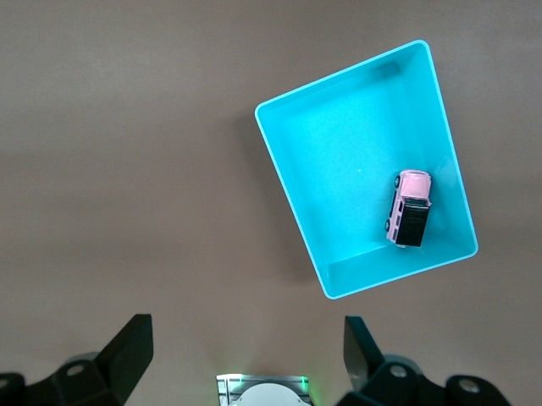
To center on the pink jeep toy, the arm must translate right.
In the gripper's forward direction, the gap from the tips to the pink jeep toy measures 36.3 centimetres.
